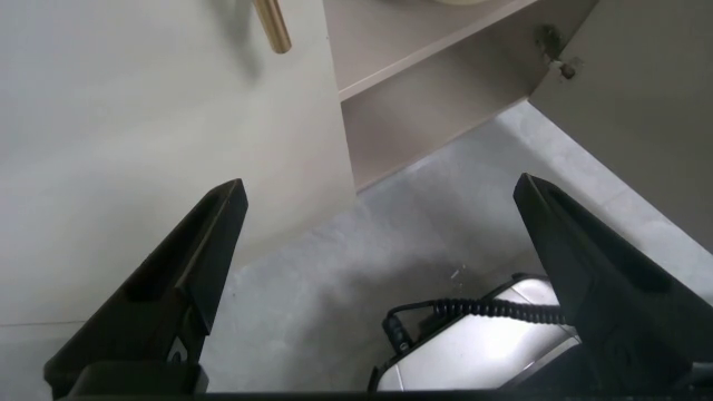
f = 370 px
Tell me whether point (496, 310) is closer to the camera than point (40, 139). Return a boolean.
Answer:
false
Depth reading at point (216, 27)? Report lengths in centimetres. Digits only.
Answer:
21
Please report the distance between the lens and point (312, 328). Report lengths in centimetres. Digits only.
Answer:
68
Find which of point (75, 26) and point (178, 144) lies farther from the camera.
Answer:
point (178, 144)
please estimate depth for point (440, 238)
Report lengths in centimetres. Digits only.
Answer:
73
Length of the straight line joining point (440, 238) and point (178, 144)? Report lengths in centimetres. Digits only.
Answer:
56
